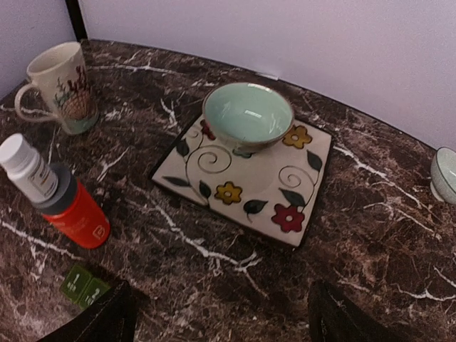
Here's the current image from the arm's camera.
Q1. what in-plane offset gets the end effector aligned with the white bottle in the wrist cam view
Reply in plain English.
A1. In the plane normal to the approach direction, the tool must move to align with the white bottle by 153 mm left and 33 mm up.

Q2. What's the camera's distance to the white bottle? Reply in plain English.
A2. The photo places the white bottle at a depth of 143 mm.

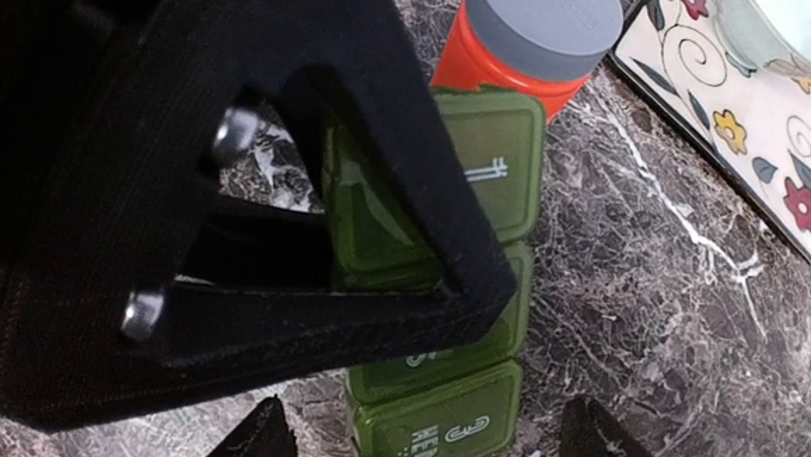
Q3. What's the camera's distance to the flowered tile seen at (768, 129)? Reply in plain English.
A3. The photo places the flowered tile at a depth of 283 mm.

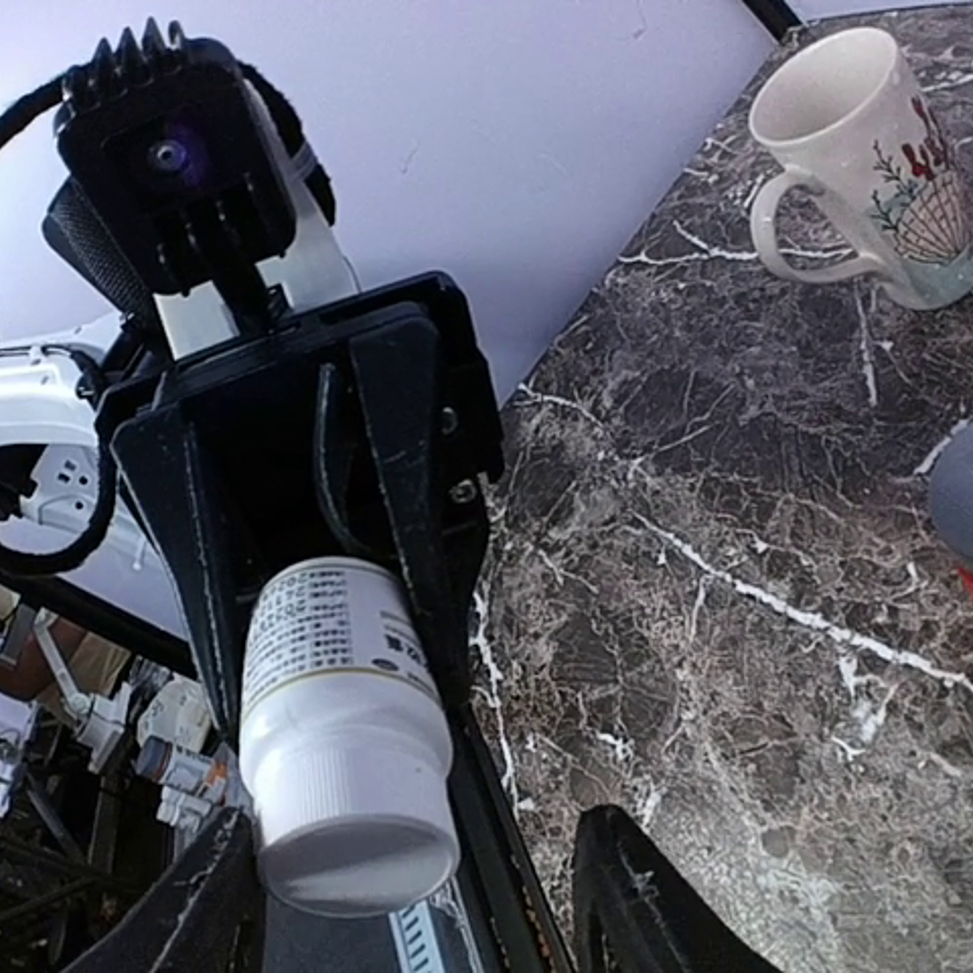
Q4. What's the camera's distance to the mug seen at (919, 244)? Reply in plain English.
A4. The photo places the mug at a depth of 272 mm.

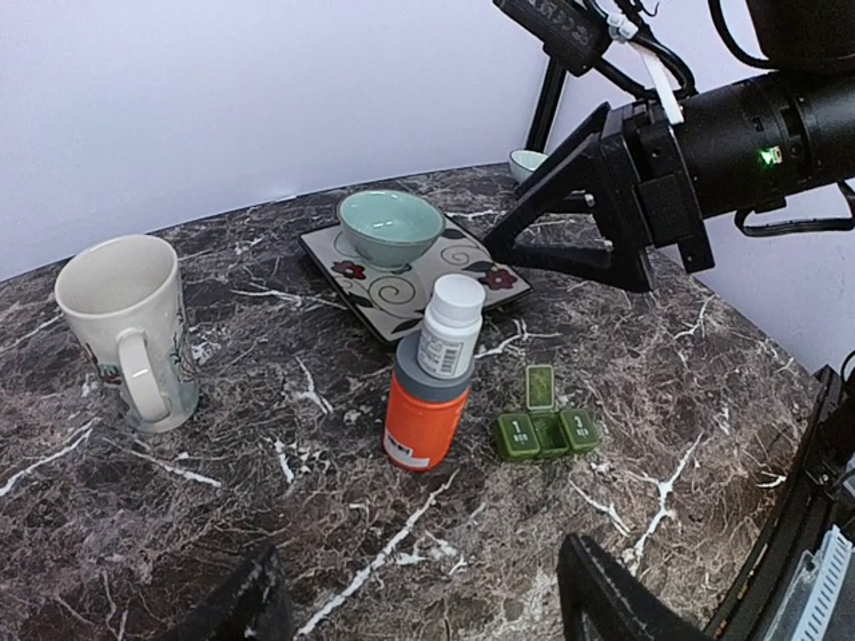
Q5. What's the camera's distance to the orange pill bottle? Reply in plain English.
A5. The photo places the orange pill bottle at a depth of 287 mm.

